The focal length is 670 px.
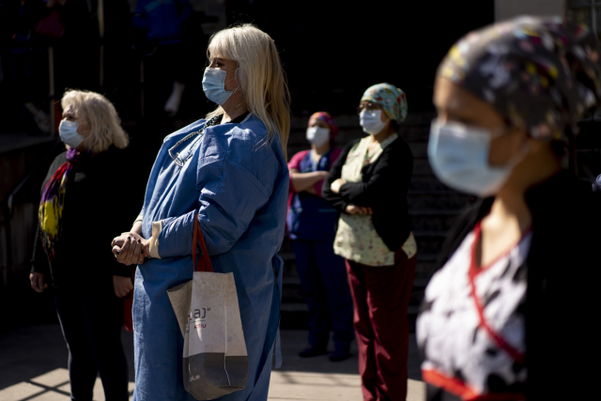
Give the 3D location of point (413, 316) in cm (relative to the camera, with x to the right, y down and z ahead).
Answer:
(100, 103, 590)

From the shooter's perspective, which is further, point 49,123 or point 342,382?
point 49,123

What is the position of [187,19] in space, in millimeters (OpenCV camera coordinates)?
(-1431, -2293, 8422)

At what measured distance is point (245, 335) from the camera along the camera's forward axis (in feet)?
8.09

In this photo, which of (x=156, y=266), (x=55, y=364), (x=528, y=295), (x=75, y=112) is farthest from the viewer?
(x=55, y=364)

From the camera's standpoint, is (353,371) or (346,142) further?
(346,142)

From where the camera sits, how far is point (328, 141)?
5586 millimetres

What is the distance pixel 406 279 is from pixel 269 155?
5.92ft

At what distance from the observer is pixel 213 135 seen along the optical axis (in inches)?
96.8

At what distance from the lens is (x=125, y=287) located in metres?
3.28

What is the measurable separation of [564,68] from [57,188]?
2.91 m

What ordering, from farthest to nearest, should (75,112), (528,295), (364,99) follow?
1. (364,99)
2. (75,112)
3. (528,295)

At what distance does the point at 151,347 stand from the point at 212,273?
0.36m

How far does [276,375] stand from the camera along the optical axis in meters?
4.84

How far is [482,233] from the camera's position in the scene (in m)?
1.42

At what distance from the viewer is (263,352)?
2596 mm

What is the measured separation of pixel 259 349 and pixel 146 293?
481 mm

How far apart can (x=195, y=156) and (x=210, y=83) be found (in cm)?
34

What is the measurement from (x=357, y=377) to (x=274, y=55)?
9.28ft

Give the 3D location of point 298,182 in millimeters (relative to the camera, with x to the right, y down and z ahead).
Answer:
(-19, -145, 5398)

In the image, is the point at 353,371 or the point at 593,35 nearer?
the point at 593,35

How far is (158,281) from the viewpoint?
2430 mm

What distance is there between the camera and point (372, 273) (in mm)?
3943
